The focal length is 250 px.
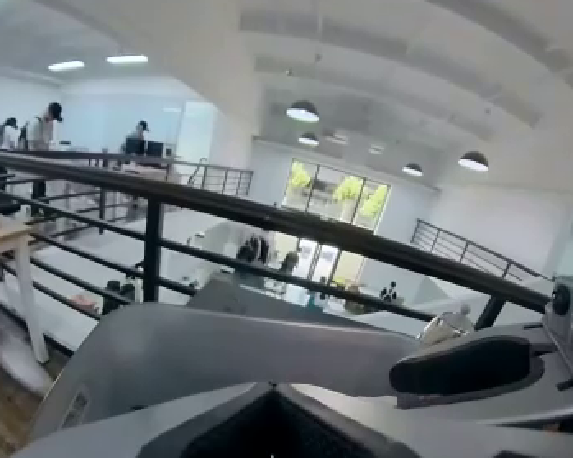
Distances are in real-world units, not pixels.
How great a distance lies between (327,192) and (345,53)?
356.8cm

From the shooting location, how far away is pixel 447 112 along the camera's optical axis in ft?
15.43

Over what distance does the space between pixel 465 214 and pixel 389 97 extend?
3.32m

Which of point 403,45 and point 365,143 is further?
point 365,143

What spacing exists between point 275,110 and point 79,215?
6.32 m

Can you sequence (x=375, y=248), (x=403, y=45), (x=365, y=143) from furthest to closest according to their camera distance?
(x=365, y=143)
(x=403, y=45)
(x=375, y=248)

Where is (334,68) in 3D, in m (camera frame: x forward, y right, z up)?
(4.615, 0.972, 3.236)

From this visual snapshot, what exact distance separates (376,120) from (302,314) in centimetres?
647.5

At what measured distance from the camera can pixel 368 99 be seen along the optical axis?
18.160 feet

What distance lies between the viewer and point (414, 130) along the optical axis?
5.90 m

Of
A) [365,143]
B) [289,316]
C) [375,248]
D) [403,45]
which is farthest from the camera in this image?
[365,143]

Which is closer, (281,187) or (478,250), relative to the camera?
(478,250)

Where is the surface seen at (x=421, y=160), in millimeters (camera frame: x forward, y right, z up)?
(6267, 3589, 1900)

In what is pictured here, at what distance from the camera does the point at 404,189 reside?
21.757 ft

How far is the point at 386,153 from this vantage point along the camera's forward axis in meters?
6.33

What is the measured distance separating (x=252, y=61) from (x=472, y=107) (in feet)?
15.00

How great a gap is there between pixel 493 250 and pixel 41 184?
24.649ft

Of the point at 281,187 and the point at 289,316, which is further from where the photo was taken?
the point at 281,187

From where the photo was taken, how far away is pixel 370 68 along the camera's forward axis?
4281 mm

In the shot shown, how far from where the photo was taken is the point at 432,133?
5781 millimetres

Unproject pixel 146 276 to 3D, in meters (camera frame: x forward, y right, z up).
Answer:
(0.919, -0.575, -0.187)

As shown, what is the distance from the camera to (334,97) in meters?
5.84

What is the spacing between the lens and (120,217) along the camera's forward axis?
2.83 m
